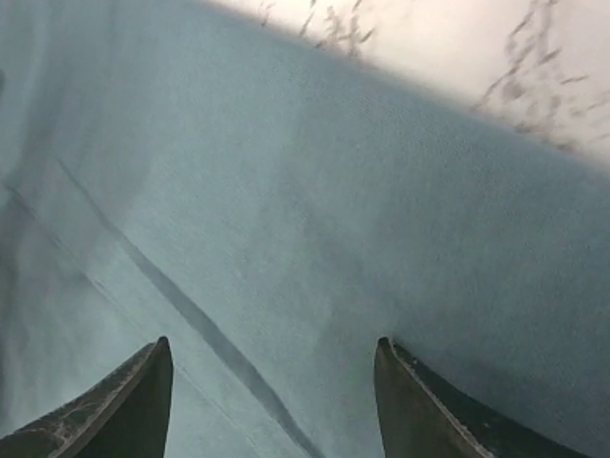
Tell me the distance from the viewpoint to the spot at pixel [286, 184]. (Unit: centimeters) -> 18.1 cm
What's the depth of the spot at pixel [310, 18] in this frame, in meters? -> 0.180 m
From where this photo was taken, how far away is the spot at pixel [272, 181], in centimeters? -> 18.5 cm
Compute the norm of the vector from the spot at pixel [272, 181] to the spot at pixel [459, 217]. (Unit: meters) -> 0.064 m
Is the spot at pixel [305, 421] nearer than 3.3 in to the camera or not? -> nope
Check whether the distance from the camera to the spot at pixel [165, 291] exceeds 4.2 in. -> yep
